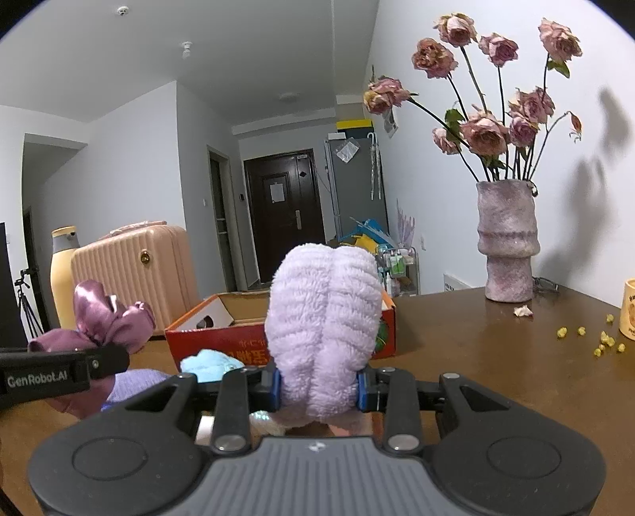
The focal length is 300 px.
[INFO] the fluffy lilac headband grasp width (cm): 4.7
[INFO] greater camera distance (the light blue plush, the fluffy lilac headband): light blue plush
